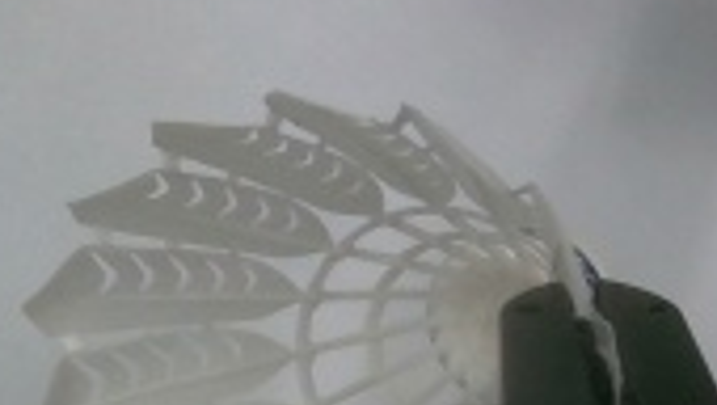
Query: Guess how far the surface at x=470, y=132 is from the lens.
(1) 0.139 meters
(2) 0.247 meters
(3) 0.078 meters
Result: 2
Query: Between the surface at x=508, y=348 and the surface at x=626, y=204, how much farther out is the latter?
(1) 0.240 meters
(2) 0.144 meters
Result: 2
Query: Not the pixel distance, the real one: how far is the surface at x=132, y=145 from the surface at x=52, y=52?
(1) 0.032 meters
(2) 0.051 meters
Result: 1
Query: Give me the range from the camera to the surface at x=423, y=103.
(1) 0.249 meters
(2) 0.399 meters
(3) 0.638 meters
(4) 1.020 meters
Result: 1
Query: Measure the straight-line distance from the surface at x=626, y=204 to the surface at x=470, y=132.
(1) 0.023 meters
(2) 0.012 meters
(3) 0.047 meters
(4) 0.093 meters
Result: 3
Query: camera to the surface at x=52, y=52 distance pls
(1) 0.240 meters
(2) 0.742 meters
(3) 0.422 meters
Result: 1
